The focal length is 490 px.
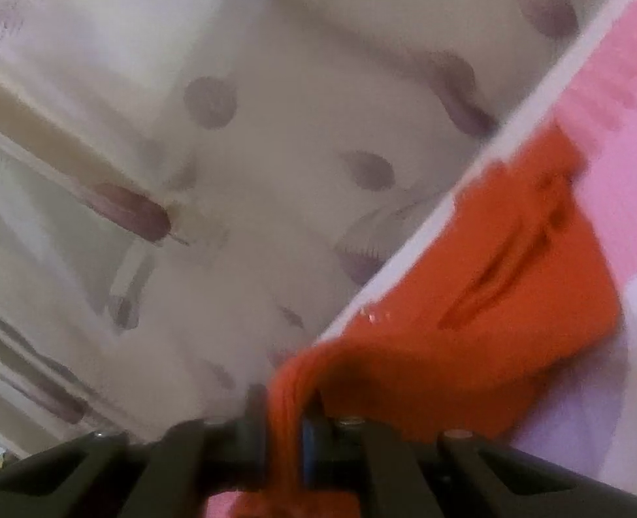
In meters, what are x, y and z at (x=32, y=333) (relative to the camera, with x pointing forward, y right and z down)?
(0.842, -0.565, 0.142)

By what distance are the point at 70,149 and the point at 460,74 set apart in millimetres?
549

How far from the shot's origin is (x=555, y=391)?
22.9cm

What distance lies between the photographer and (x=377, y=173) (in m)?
0.642

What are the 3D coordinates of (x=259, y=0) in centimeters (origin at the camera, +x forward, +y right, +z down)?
(54.7, -6.9, -32.3)

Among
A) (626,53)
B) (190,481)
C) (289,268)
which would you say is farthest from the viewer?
(289,268)

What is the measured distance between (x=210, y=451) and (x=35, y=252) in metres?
0.907

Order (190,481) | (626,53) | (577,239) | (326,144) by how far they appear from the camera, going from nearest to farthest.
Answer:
1. (190,481)
2. (577,239)
3. (626,53)
4. (326,144)

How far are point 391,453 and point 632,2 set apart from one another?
1.777 ft

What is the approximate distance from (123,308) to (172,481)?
84.8 centimetres

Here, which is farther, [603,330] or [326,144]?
[326,144]

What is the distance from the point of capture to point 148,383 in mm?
909

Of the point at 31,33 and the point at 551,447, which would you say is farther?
the point at 31,33

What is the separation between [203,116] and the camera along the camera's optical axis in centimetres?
64.1

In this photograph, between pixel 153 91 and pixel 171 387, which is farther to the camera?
pixel 171 387

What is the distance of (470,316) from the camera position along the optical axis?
1.210 feet

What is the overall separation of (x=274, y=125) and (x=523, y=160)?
1.106ft

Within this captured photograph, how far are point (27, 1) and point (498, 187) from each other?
0.741 metres

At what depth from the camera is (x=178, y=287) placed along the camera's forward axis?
800 millimetres

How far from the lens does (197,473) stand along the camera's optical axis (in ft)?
0.245

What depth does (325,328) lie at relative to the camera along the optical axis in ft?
2.544

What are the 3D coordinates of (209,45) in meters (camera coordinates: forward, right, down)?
(0.586, -0.139, -0.282)

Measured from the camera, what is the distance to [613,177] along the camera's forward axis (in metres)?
0.296
